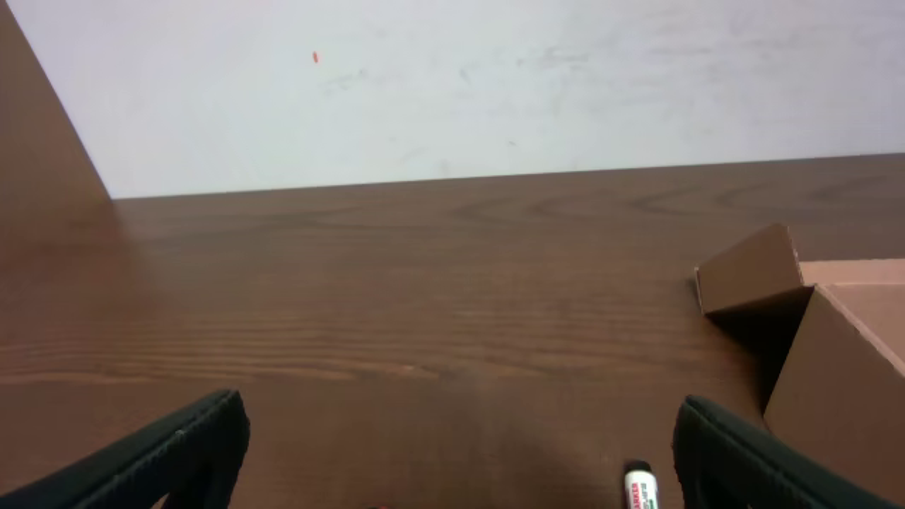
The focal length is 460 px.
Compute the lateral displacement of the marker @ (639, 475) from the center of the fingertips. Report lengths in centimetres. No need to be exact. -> right 10 centimetres
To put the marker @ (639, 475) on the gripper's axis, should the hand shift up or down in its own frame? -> down
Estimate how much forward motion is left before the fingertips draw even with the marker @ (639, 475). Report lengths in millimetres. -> approximately 93 millimetres
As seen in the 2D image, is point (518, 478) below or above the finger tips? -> below
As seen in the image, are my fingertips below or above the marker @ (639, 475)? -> above
